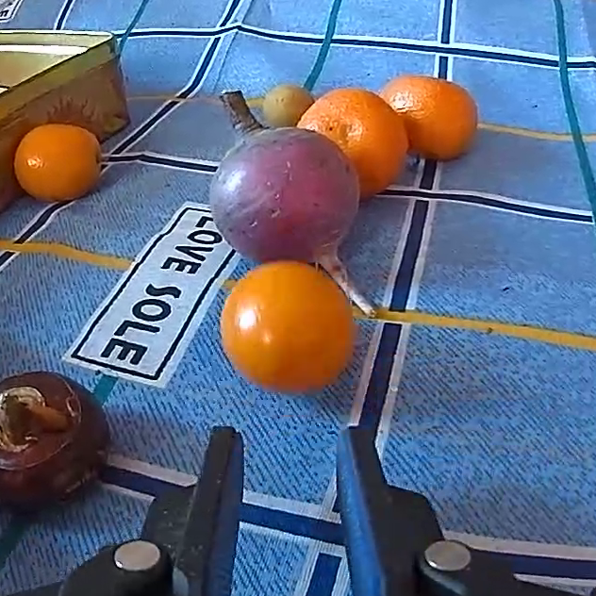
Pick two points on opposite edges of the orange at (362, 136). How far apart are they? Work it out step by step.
Actual span ≈ 4.4 cm
Edges: (325, 93), (397, 175)
Span in pixels = √((397 − 325)² + (175 − 93)²) = 109 px
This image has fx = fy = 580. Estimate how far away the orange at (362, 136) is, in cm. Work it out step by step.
Depth = focal length × actual span / span in pixels = 580 × 4.4 / 109 = 23.4 cm
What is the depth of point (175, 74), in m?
0.356
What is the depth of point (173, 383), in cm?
16.5
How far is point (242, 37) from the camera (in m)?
0.358
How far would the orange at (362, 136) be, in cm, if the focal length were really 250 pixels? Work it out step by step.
Depth = focal length × actual span / span in pixels = 250 × 4.4 / 109 = 10.1 cm
